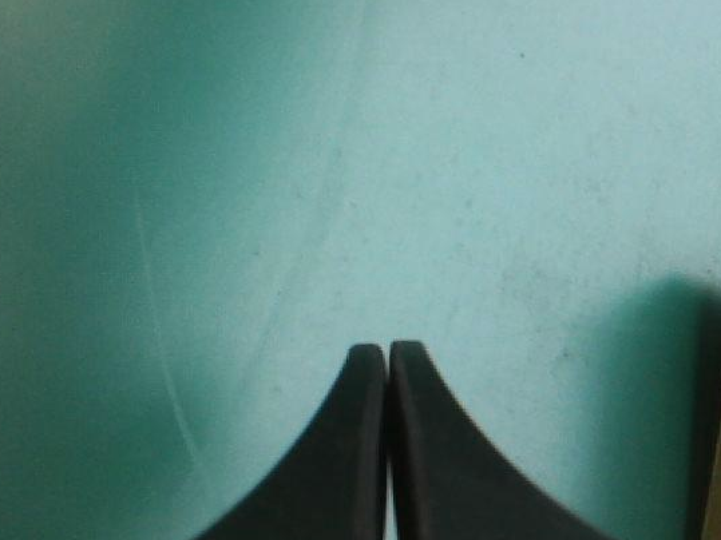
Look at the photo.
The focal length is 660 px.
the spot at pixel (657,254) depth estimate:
0.334 m
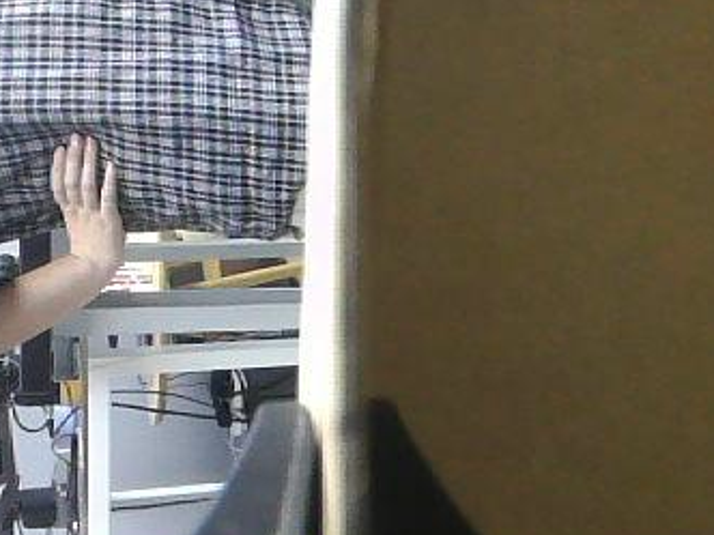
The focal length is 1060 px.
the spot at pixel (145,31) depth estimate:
0.989 m
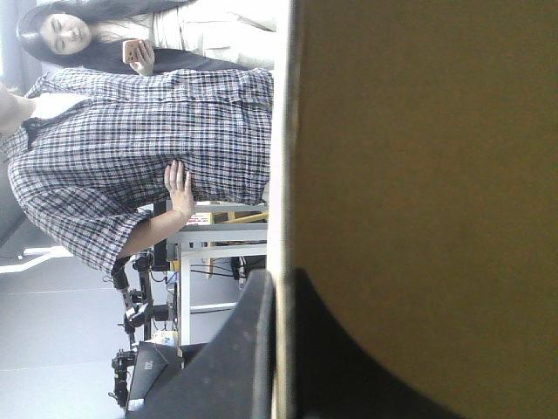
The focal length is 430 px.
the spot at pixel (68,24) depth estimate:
1.623 m
